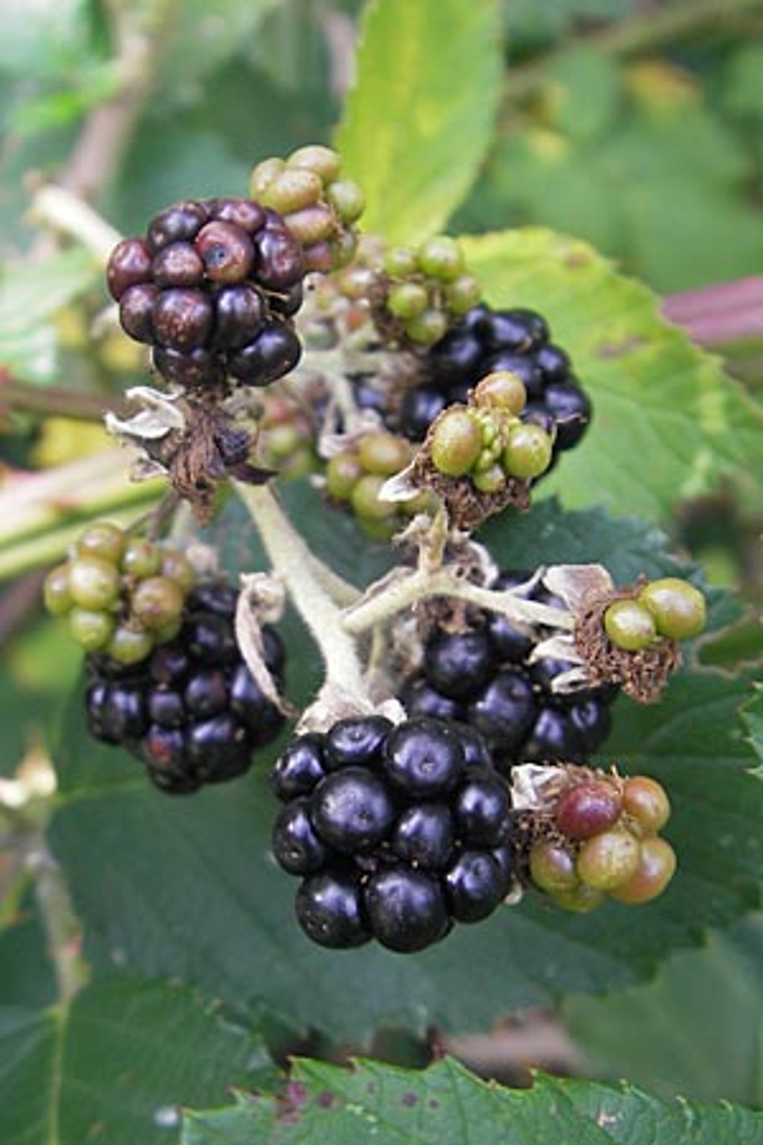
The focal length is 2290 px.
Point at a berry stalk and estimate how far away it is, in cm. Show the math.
Pixel: (309, 599)
Opposite edges: (255, 487), (362, 708)
Apparent size = sqrt((362 - 255)^2 + (708 - 487)^2) = 246 px
True size ≈ 2.0 cm
Depth = focal length * true size / apparent size = 2290 * 2.0 / 246 = 18.6 cm
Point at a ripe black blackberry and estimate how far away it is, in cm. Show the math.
Pixel: (392, 830)
Opposite edges: (275, 792), (512, 871)
Apparent size = sqrt((512 - 275)^2 + (871 - 792)^2) = 250 px
True size ≈ 1.8 cm
Depth = focal length * true size / apparent size = 2290 * 1.8 / 250 = 16.5 cm
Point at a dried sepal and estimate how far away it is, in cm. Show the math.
Pixel: (250, 629)
Opposite edges: (253, 573), (283, 713)
Apparent size = sqrt((283 - 253)^2 + (713 - 573)^2) = 143 px
True size ≈ 1.2 cm
Depth = focal length * true size / apparent size = 2290 * 1.2 / 143 = 19.2 cm
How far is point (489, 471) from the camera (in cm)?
17.1
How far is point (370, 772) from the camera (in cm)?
16.6
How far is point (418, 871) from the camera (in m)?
0.164
